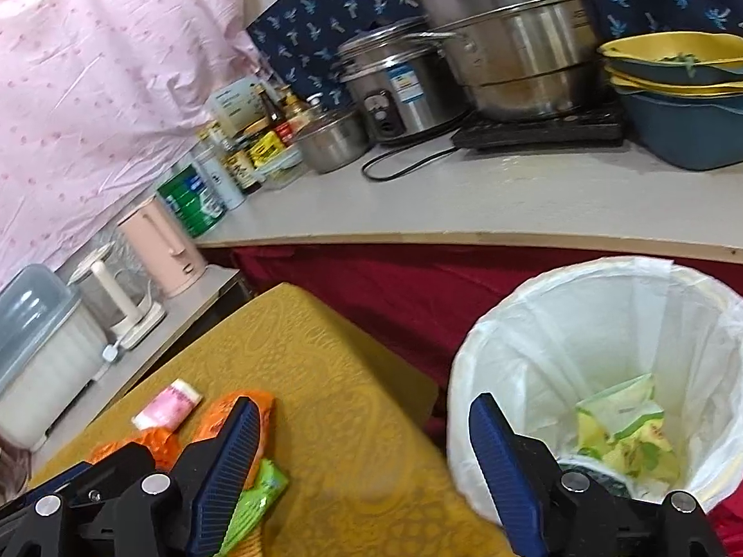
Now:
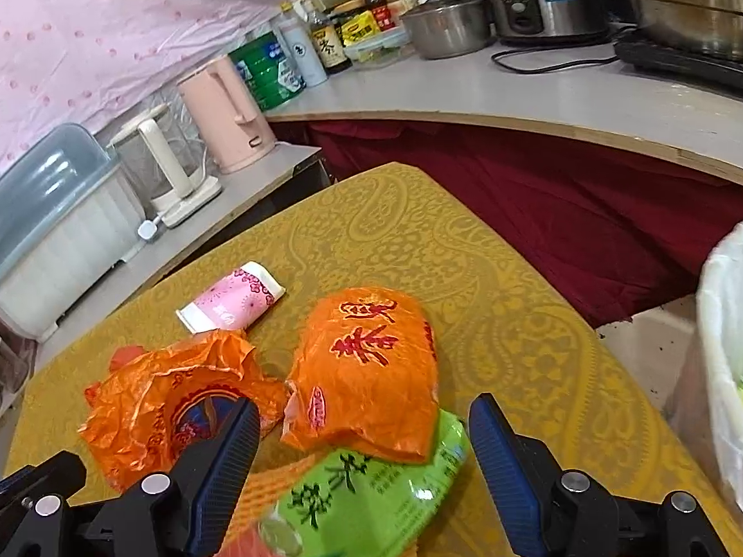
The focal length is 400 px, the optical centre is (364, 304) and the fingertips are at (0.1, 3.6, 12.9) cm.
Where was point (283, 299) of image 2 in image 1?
[201, 403]
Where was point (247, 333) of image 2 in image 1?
[178, 430]
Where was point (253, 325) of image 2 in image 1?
[182, 424]
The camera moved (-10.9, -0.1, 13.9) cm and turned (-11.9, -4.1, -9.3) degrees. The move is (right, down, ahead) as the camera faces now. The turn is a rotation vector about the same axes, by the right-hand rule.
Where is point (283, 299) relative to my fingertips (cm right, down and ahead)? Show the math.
In image 1: (201, 403)
Lens distortion: too large to triangulate
Depth: about 35.3 cm
Right of the camera: about -7.3 cm
Down from the camera: about -0.5 cm
Offset = (right, down, depth) - fingertips = (-7.3, -0.5, 35.3) - (0.1, 3.6, 12.9) = (-7.4, -4.1, 22.4) cm
Between the fingers? no
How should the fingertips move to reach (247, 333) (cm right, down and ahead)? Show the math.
In image 1: (178, 430)
Lens distortion: too large to triangulate
Depth: about 33.6 cm
Right of the camera: about -10.2 cm
Down from the camera: about 2.4 cm
Offset = (right, down, depth) - fingertips = (-10.2, 2.4, 33.6) - (0.1, 3.6, 12.9) = (-10.3, -1.2, 20.7) cm
Between the fingers? no
